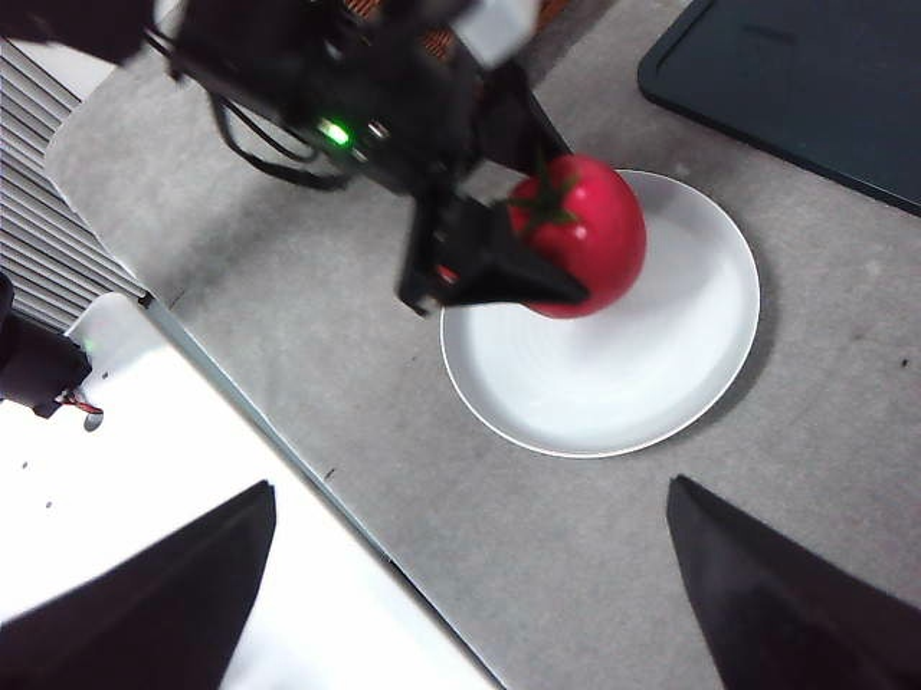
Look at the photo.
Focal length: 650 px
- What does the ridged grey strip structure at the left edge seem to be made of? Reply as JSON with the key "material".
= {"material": "metal"}
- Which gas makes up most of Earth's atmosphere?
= Nitrogen
- From the jaws, how far left or right is the plate at 648,374? [cm] No need to be exact. Count right as positive.
= 10
- Going 40 cm along the direction the fingers point: short of the plate at 648,374 still?
= no
- How should I move — left/right, up/down — so the gripper aims at the tomato at 584,229? [cm] No need to be exact. Use signs: + is right and up.
= 5, 1
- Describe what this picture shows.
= A black robotic gripper holds a round red fruit with a green top over a white dish on a grey surface, with another gripper's dark fingers at the bottom of the view.
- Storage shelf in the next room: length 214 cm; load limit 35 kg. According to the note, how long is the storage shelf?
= The storage shelf is 214 cm long.
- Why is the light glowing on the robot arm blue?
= The glowing light on the arm is actually green, not blue.
